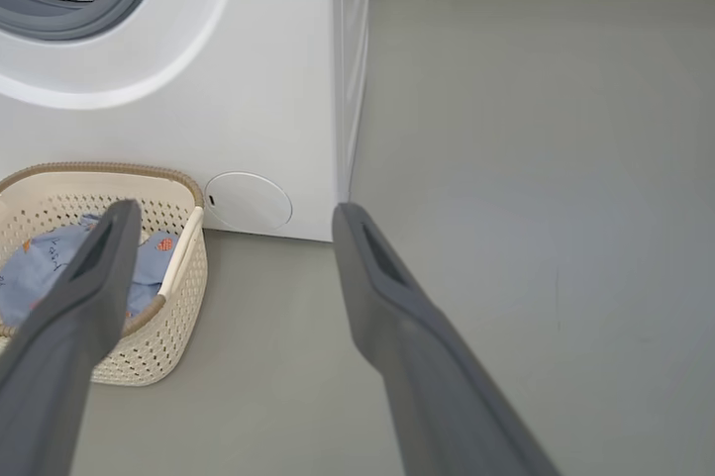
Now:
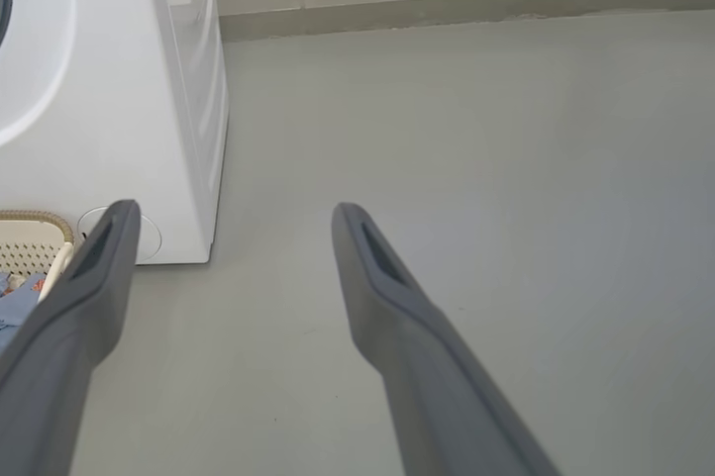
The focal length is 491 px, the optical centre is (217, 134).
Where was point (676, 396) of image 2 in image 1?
out of view
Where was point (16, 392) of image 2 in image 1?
on the gripper
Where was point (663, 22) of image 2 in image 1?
out of view
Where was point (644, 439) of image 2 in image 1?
out of view
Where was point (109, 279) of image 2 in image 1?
on the gripper
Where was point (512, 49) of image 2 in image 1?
out of view
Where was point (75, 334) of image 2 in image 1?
on the gripper
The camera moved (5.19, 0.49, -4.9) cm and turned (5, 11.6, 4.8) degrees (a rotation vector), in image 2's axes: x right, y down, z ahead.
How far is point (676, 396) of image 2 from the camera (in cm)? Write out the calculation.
In image 1: out of view, so can't triangulate
Estimated depth ≈ 43.0 cm
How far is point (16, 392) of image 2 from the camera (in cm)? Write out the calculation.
In image 1: it moves with the camera, so can't triangulate
Estimated depth ≈ 5.6 cm
